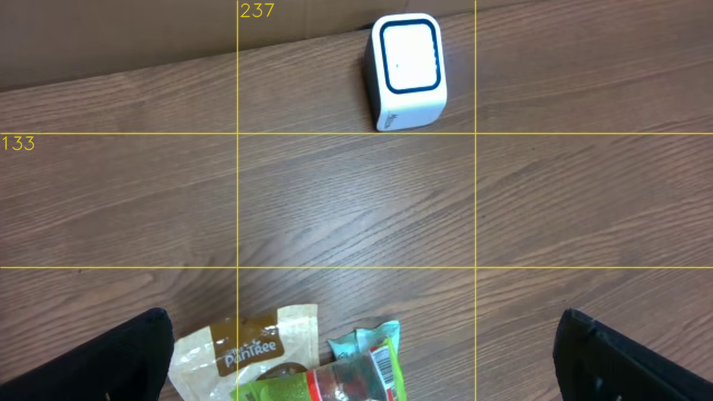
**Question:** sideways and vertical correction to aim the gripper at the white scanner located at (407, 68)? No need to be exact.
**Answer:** 6 centimetres right and 2 centimetres up.

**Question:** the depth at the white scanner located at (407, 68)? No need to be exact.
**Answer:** The camera is 44 centimetres from the white scanner located at (407, 68).

